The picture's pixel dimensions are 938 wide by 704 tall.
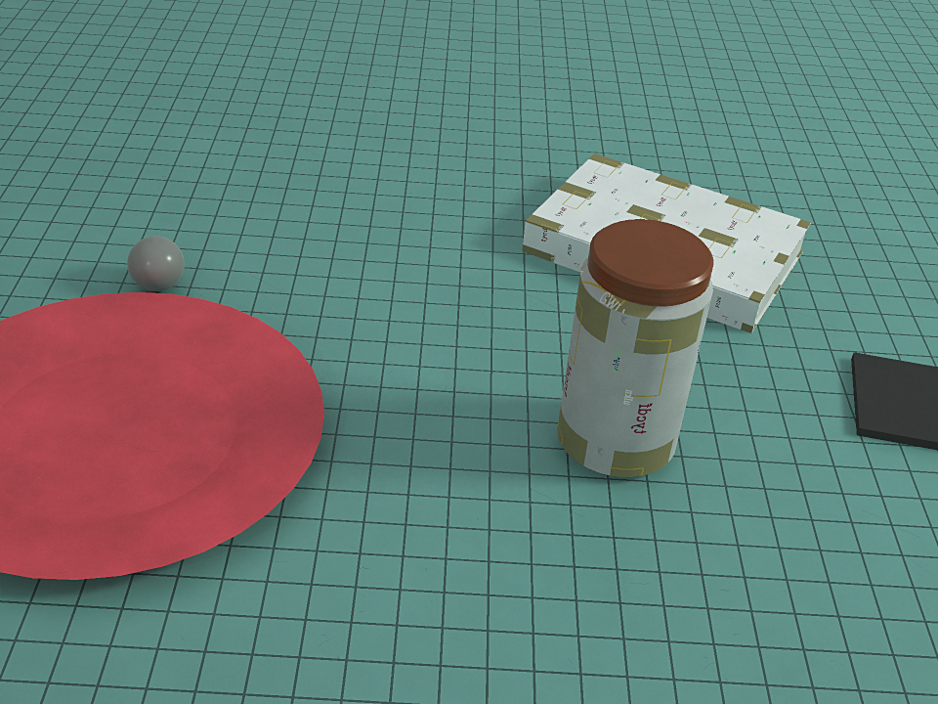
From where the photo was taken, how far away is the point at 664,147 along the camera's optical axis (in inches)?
42.53

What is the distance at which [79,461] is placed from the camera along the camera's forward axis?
2.341 feet

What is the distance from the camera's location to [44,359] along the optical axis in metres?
0.780

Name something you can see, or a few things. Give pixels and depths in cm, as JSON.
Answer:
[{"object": "book", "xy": [719, 220], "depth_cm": 93.2}, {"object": "ball", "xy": [155, 263], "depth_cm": 83.2}]

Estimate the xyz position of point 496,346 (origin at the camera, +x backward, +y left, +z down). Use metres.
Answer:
(-0.834, -0.020, -0.004)

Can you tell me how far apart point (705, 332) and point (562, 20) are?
0.558m

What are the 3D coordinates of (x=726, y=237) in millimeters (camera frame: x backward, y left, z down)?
(-914, -198, -88)

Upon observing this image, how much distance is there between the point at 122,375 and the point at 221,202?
228 mm

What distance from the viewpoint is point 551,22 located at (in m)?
1.285

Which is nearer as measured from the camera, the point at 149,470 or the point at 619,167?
the point at 149,470

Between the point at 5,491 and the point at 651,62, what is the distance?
0.798 meters

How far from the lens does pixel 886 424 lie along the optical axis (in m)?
0.785

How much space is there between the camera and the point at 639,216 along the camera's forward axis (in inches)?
36.57

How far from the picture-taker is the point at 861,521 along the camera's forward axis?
0.722 meters

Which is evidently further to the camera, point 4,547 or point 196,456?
point 196,456

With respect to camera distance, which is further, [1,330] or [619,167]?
[619,167]

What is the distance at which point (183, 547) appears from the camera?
0.653 metres

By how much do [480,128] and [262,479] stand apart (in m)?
0.494
